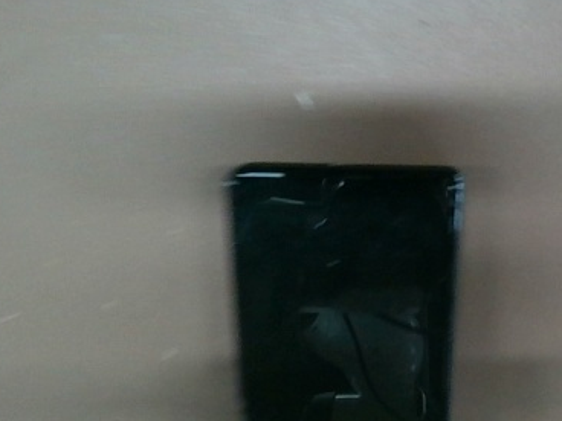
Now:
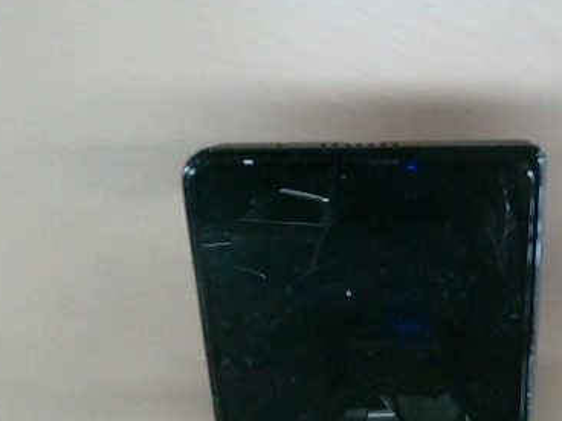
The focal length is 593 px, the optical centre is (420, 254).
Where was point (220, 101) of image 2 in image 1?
out of view
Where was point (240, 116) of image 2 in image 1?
[7, 60]
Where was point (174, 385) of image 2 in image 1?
out of view
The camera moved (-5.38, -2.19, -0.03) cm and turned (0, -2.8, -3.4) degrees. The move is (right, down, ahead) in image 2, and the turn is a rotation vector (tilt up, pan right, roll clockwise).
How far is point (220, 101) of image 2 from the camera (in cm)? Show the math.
Same point in image 1: out of view, so can't triangulate
Depth ≈ 17.2 cm
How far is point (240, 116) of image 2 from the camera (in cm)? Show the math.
Same point in image 1: (7, 60)
Lens distortion: too large to triangulate
Depth ≈ 17.4 cm
